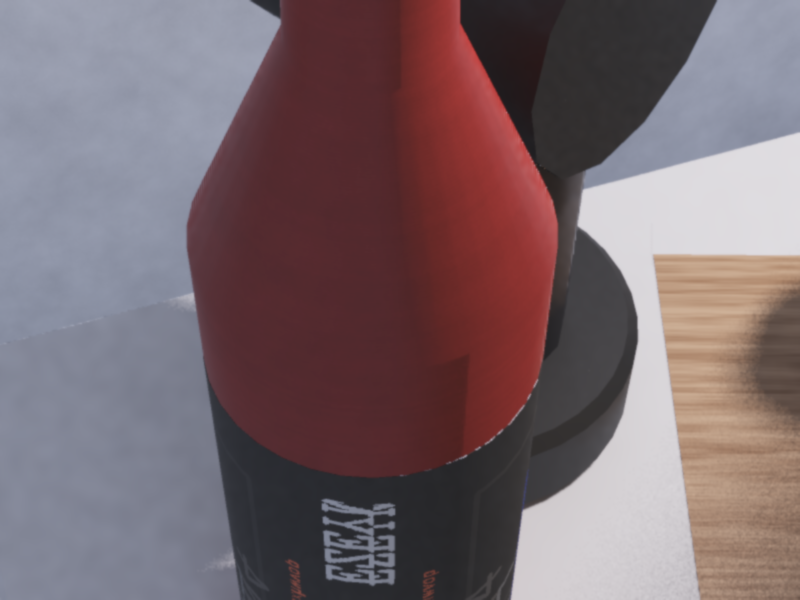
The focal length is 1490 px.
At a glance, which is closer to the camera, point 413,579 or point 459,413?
point 459,413

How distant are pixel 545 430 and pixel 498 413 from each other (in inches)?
5.88

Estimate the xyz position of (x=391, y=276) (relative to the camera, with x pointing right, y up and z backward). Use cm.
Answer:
(-0.2, 0.4, -27.2)

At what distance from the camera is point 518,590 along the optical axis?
0.46 m

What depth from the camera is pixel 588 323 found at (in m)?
0.48

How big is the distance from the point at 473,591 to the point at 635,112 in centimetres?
12.8

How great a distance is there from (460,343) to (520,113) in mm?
74

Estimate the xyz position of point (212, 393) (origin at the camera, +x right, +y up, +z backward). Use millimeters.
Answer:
(-41, -20, -325)

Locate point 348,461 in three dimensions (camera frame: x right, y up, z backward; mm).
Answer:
(-11, -33, -305)

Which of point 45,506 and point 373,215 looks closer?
point 373,215

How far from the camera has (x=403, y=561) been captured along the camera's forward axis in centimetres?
33.6

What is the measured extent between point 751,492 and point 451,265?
0.24m

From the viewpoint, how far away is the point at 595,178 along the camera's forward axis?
3.659 ft

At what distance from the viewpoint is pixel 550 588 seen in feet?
1.51

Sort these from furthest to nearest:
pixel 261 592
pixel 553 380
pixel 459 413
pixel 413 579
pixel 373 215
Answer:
pixel 553 380 > pixel 261 592 > pixel 413 579 > pixel 459 413 > pixel 373 215

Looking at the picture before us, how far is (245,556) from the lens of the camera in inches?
14.45

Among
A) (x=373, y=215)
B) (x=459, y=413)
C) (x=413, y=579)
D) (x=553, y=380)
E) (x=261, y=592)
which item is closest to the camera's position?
(x=373, y=215)

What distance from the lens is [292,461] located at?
31.1 cm

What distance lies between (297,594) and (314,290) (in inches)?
4.29

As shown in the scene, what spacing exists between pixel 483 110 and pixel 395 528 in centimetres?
10.1

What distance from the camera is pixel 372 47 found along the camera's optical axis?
0.816 feet

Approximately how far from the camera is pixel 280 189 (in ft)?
0.89
